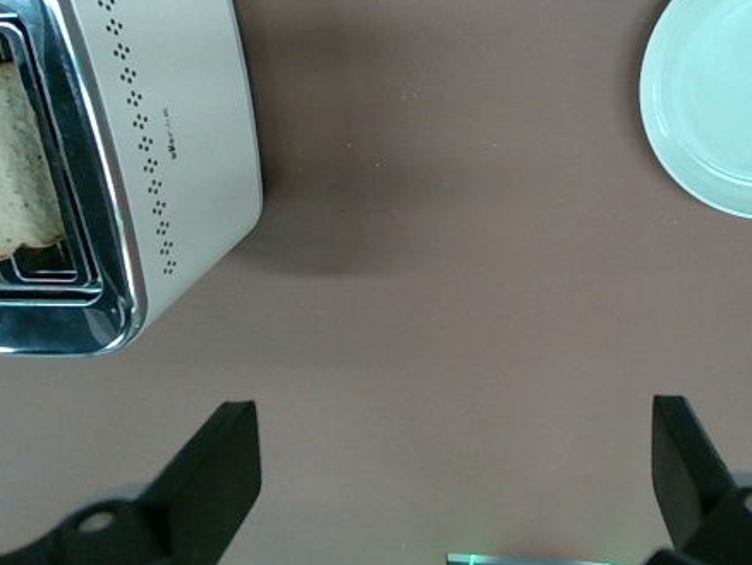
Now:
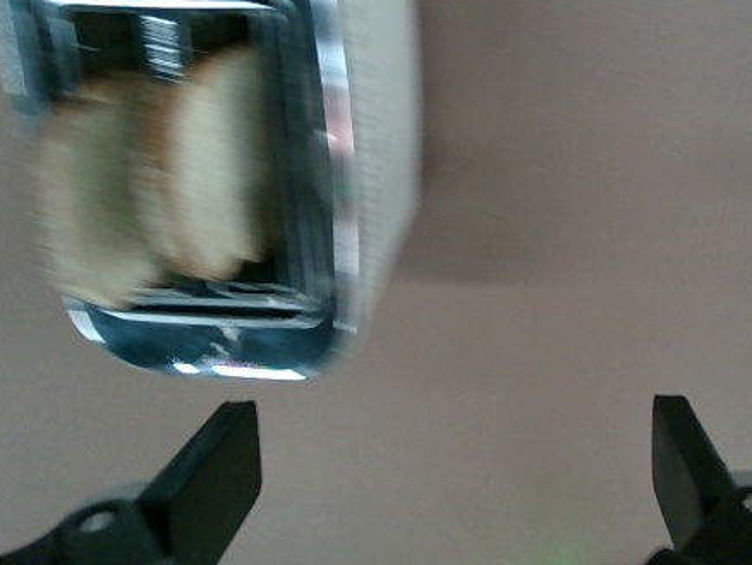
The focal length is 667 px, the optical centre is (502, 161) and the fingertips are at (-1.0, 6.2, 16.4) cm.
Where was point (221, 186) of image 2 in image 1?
out of view
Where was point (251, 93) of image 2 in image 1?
[17, 101]
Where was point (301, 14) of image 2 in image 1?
[44, 32]
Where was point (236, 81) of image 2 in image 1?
out of view
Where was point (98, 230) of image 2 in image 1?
out of view
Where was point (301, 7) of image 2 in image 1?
[43, 26]
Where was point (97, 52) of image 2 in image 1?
out of view
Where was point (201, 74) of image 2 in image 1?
out of view
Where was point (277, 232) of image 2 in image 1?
[60, 221]
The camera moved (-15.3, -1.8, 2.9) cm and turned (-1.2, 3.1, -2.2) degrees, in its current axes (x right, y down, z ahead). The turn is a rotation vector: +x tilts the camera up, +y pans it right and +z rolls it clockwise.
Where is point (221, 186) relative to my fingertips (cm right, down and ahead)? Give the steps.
In image 1: out of view, so can't triangulate
Depth ~ 29.3 cm
Right of the camera = (x - centre x) * depth / focal length = (221 - 502) * 29.3 / 667 = -12.3 cm
Down from the camera = (y - centre y) * depth / focal length = (186 - 161) * 29.3 / 667 = 1.1 cm
Offset = (right, down, depth) - fingertips = (-12.3, 1.1, 29.3) - (-1.0, 6.2, 16.4) = (-11.3, -5.1, 12.9) cm
If I closed now, would that point be between the fingertips? no
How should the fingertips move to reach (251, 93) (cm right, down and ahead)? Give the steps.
In image 1: (17, 101)
Lens distortion: small
Corrected for the turn = (17, 101) rotated by (1.2, -3.1, 2.2) degrees = (-39, 64)
Shift in x = -39 - 251 = -290 px
Pixels from centre = -39 - 502 = -541 px
Depth = (focal length * move right - pixels from centre * move ahead) / shift = (667 * (-15.3) - (-541) * 2.9) / (-290) = (-10205.1 - (-1568.9)) / (-290) = -8636.2 / (-290) = 29.8 cm
Right of the camera = (x - centre x) * depth / focal length = (251 - 502) * 29.8 / 667 = -11.2 cm
Down from the camera = (y - centre y) * depth / focal length = (93 - 161) * 29.8 / 667 = -3.0 cm
Offset = (right, down, depth) - fingertips = (-11.2, -3.0, 29.8) - (-1.0, 6.2, 16.4) = (-10.2, -9.2, 13.4) cm
If I closed now, would that point be between the fingertips? no
